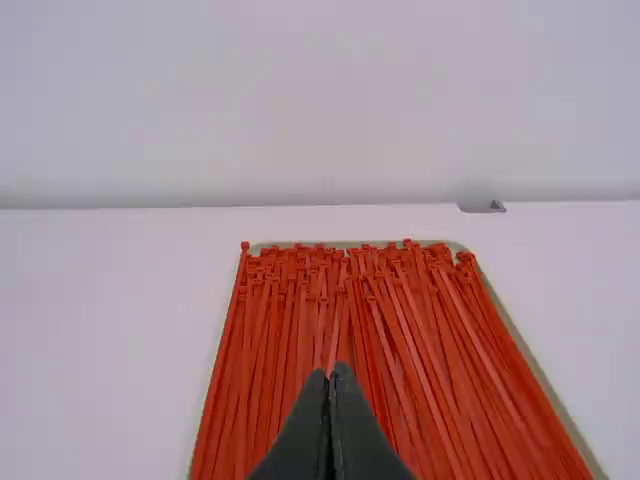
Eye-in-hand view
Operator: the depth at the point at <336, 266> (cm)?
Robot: 42.6cm
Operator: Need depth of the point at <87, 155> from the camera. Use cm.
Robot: 53.2cm
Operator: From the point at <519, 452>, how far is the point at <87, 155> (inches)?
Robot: 23.4in
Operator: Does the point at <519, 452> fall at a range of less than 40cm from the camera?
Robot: yes
